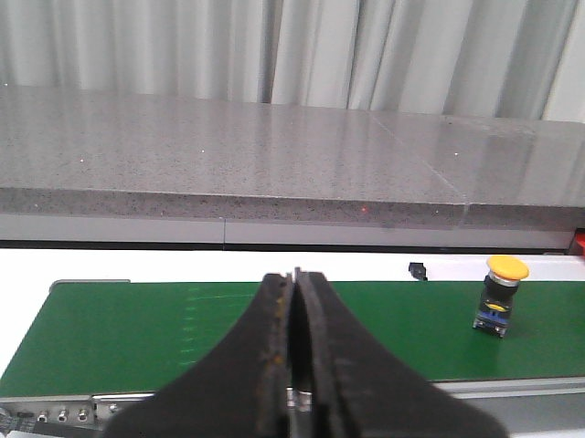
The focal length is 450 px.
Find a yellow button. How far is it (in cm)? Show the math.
Position in the image: (506, 266)
Opposite edges: (489, 267), (526, 267)
Span in the image = 526 − 489 = 37 px
True span ≈ 3.9 cm
Distance = focal length × true span / span in the image = 450 × 3.9 / 37 = 47.4 cm
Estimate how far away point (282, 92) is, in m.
1.229
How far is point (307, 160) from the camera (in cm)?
82.6
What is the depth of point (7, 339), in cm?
48.7
